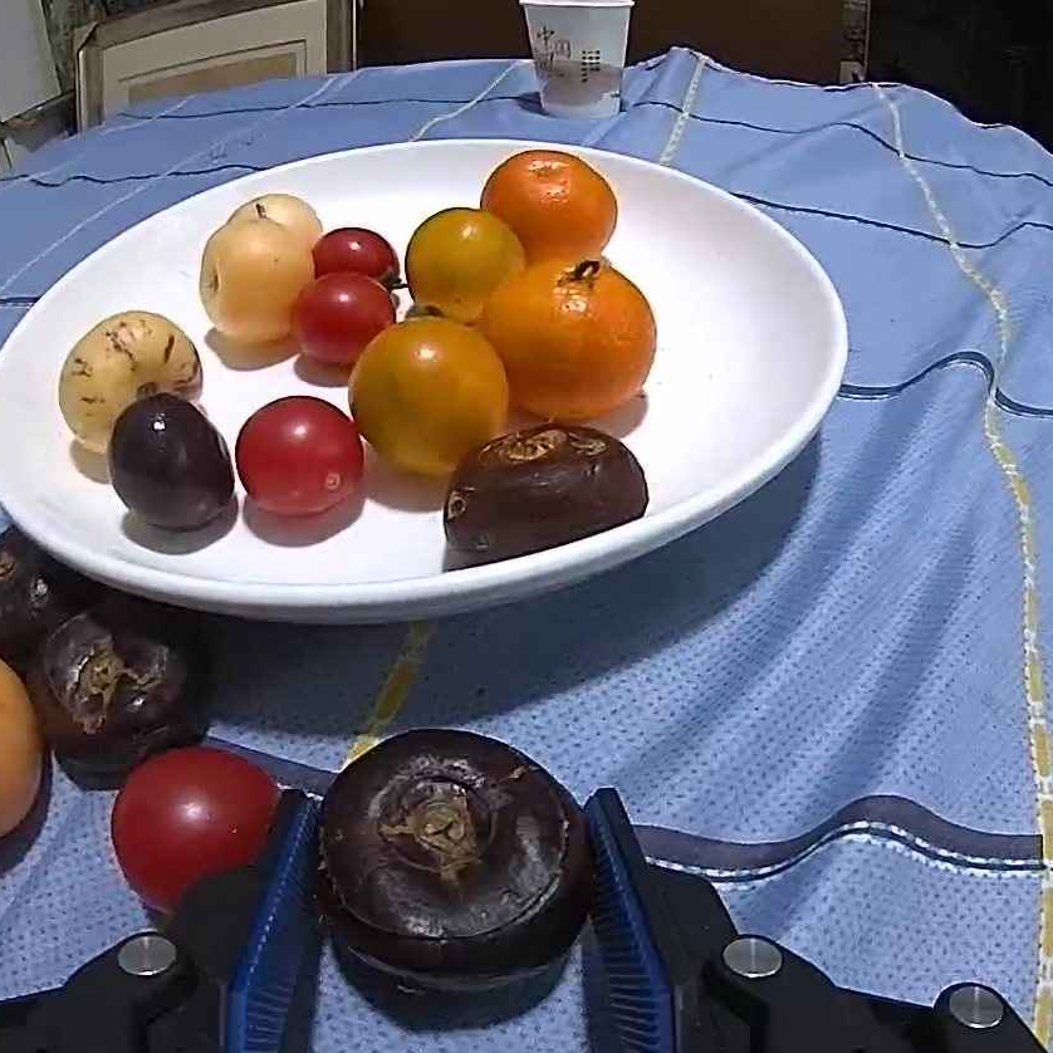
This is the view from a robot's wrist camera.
Q1. If the image were mirrored left-to-right, which side would the paper cup be on relative to the red tomato at <194, 811>, right or left?
A1. left

Q2. Starting at the middle of the photo, does the path to the white plate at <752, 328> head away from or towards the left border?
A2. away from

Q3. If the red tomato at <194, 811> slid into the paper cup, which way would the paper cup get knocked from the camera's view, left or right?
A3. right

